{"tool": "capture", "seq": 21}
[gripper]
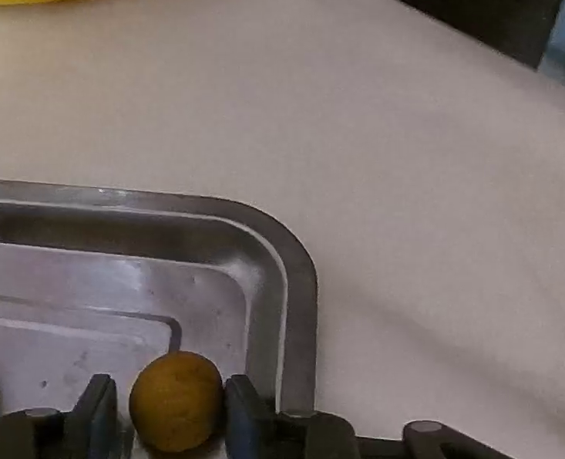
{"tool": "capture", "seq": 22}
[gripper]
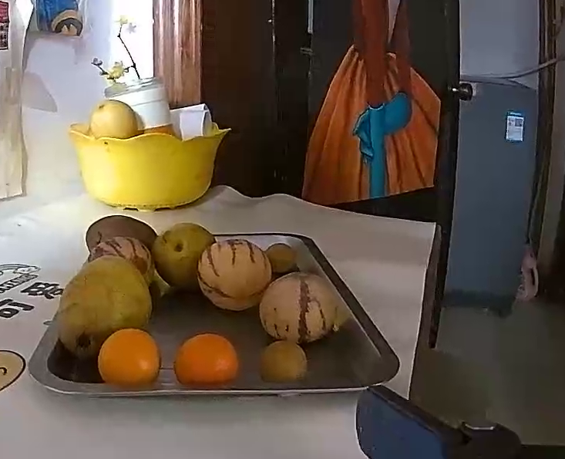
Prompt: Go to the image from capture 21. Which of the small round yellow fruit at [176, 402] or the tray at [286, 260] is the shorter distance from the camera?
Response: small round yellow fruit

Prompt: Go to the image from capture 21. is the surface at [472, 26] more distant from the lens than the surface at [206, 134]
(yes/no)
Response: yes

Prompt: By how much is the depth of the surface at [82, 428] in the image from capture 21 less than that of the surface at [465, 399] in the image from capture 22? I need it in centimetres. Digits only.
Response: 73.5

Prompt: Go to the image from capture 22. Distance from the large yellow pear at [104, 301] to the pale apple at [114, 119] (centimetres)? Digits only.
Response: 37.9

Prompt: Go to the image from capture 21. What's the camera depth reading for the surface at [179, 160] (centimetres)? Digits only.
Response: 23.9

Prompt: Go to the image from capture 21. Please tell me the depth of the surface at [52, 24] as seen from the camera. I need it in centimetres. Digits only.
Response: 29.9

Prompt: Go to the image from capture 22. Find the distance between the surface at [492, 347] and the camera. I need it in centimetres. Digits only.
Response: 186.6

